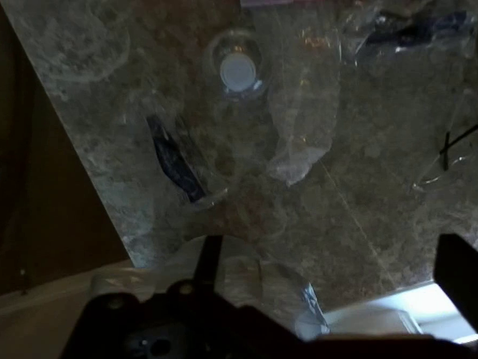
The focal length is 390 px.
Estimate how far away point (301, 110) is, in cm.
48.3
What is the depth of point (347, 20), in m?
0.450
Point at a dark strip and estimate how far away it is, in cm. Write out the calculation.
Pixel: (175, 156)
Opposite edges: (146, 120), (197, 203)
Size in pixels = √((197 − 146)² + (203 − 120)²) = 97 px
Real size ≈ 11.8 cm
Depth = focal length × real size ÷ size in pixels = 390 × 11.8 ÷ 97 = 47.4 cm
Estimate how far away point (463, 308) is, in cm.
13.9
